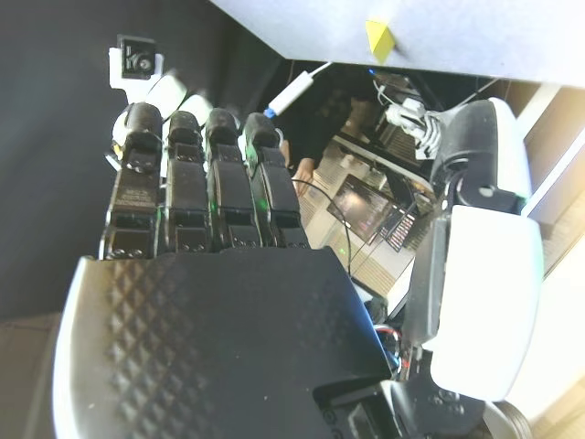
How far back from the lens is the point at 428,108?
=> 107.0 cm
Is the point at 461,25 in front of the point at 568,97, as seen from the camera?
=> yes
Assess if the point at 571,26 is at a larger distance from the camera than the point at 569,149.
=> no
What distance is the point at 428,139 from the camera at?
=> 116.0 cm
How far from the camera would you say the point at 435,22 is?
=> 24.6 cm
